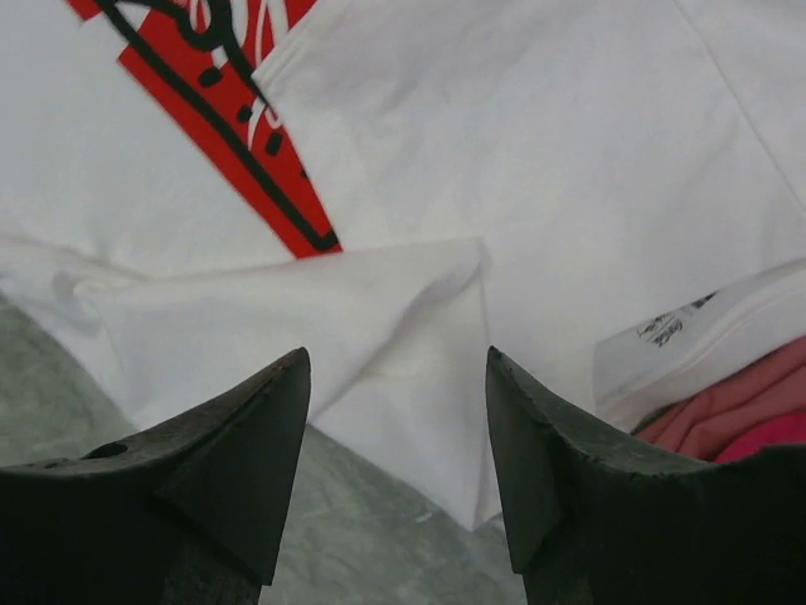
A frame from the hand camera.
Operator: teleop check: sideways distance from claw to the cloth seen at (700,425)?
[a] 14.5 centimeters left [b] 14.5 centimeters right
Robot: [b] 14.5 centimeters right
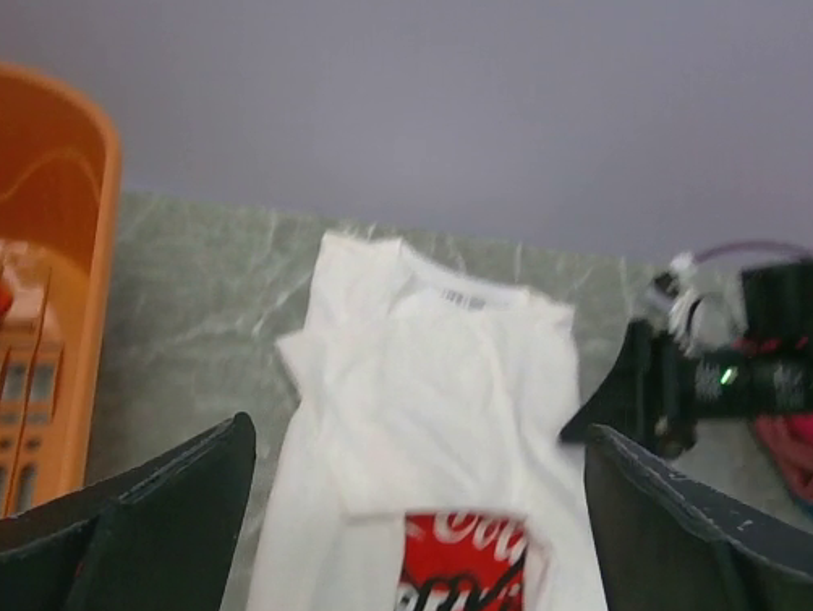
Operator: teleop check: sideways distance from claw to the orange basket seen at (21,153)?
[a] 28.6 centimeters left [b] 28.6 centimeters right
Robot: [a] 28.6 centimeters left
